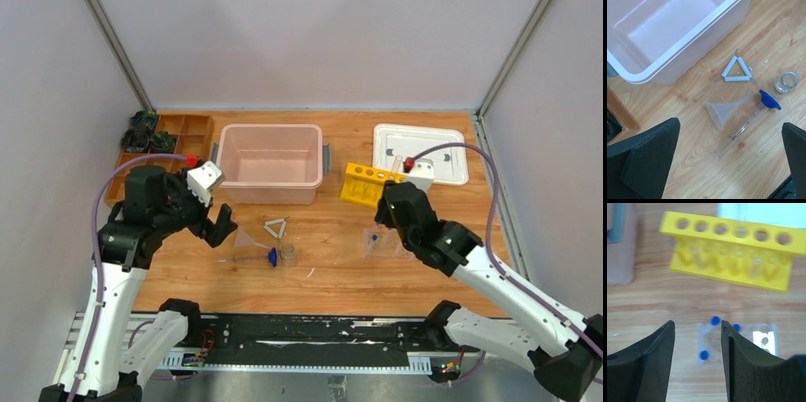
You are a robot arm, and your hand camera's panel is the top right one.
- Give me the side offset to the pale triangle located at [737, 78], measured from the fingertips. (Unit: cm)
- 1.1 cm to the right
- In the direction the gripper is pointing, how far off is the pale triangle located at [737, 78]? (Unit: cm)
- 21.1 cm
